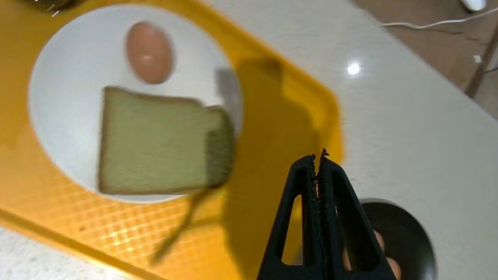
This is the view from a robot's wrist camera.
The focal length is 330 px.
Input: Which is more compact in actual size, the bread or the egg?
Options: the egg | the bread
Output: the egg
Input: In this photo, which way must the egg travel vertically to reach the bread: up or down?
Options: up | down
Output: down
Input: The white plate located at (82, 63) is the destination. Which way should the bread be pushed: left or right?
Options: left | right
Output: left
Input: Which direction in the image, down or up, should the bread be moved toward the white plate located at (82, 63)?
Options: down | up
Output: up
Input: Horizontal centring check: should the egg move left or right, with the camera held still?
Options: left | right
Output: right
